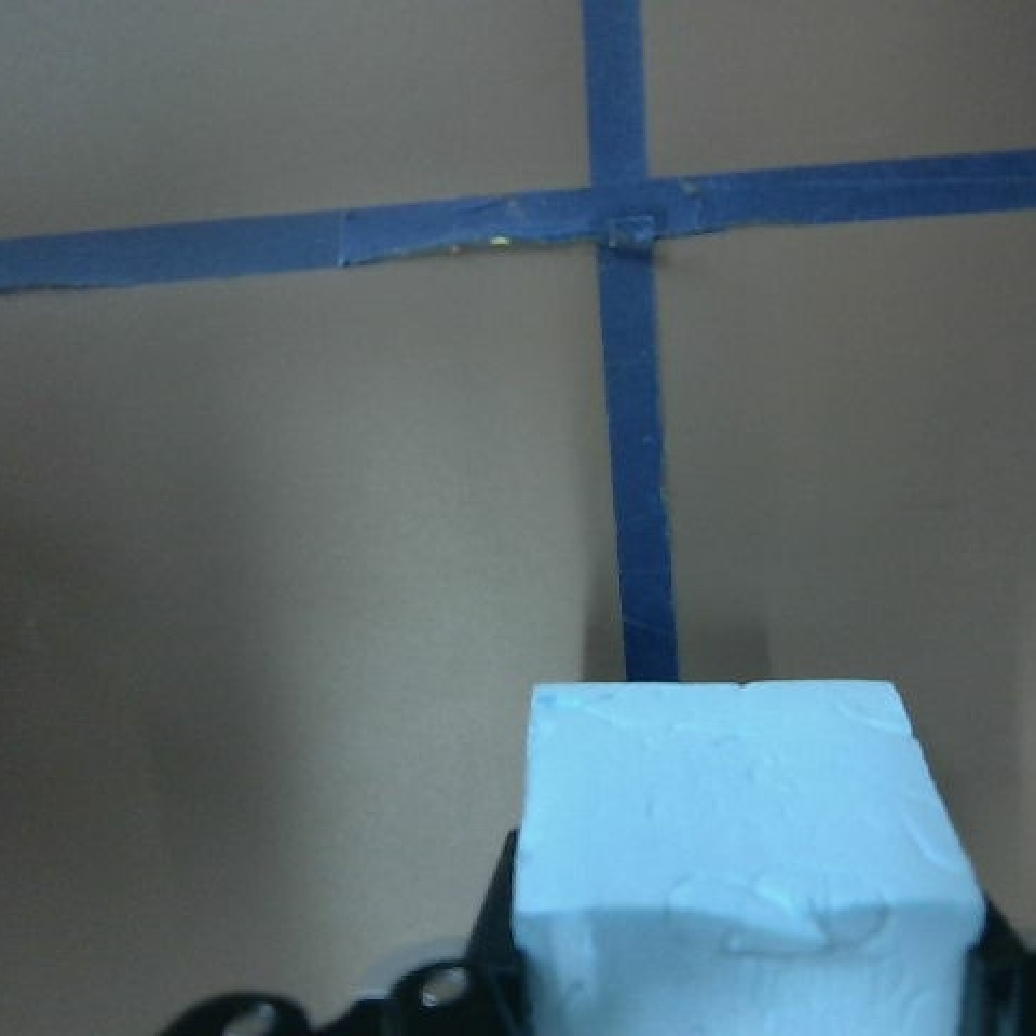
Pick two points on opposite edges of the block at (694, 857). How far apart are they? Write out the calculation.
Real span ≈ 5.8 cm
Endpoints: (516, 857), (965, 857)
Apparent span = 965 − 516 = 449 px
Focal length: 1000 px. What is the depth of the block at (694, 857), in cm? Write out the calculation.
Distance = focal length × real span / apparent span = 1000 × 5.8 / 449 = 12.9 cm
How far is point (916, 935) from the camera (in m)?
0.12
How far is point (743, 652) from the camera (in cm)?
19.0
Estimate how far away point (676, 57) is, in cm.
17.3
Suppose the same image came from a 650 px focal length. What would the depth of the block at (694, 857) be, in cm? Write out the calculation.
Distance = focal length × real span / apparent span = 650 × 5.8 / 449 = 8.4 cm
